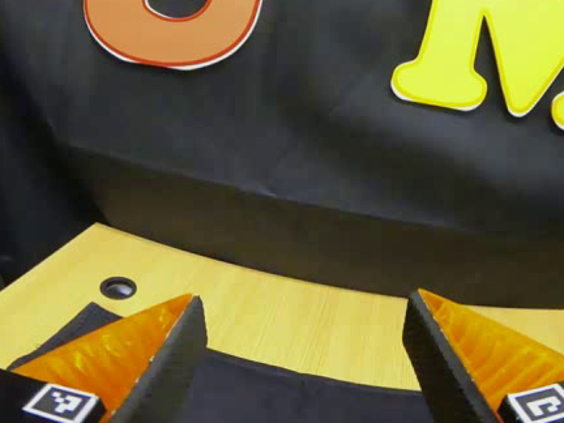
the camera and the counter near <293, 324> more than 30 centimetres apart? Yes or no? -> Yes.
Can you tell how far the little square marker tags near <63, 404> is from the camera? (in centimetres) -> 8 centimetres.
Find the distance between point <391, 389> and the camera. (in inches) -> 18 inches.
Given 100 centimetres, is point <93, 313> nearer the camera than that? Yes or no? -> Yes.
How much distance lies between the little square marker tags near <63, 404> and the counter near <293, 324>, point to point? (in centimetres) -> 51 centimetres.
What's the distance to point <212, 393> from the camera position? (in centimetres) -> 42 centimetres.
